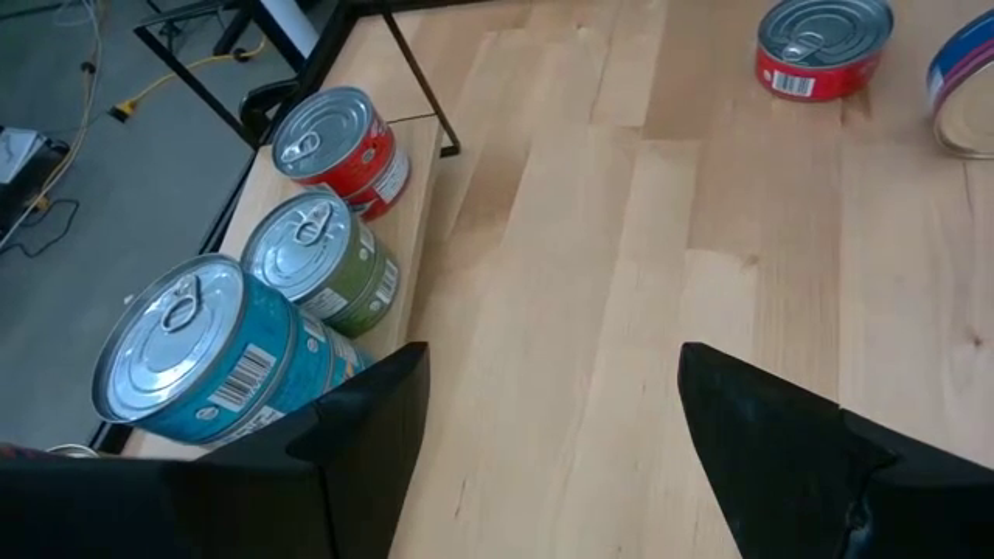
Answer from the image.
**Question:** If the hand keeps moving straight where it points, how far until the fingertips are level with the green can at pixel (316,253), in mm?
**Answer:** 203 mm more.

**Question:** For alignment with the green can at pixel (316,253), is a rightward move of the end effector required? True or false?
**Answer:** false

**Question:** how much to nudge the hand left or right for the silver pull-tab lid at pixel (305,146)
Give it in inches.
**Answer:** Best guess: 6.1 in to the left.

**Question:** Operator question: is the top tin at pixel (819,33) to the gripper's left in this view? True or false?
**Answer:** false

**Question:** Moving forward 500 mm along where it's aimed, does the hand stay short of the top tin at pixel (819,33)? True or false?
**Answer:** false

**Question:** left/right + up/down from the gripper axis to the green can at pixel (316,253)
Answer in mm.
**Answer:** You'd move 126 mm to the left and 34 mm down.

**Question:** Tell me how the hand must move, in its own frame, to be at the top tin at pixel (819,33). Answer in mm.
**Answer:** Measured from the fingertips in the tool frame, the top tin at pixel (819,33) lies 224 mm to the right, 104 mm up and 315 mm forward.

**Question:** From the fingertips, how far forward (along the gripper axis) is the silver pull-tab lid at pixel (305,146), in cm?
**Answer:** 28.3 cm more.

